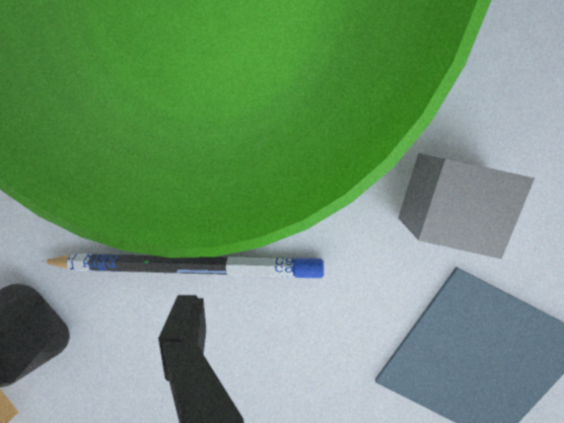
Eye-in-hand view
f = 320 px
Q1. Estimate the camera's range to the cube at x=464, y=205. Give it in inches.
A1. The camera is 3.8 inches from the cube at x=464, y=205.

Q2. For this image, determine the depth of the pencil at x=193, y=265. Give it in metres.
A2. I'd say 0.133 metres.

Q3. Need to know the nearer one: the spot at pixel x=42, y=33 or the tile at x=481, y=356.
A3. That would be the spot at pixel x=42, y=33.

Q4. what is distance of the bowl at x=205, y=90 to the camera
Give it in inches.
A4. 4.7 inches.

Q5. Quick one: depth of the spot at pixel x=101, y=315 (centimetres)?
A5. Depth: 15.3 centimetres.

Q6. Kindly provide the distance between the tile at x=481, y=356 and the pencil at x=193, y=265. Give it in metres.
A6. I get 0.127 metres.

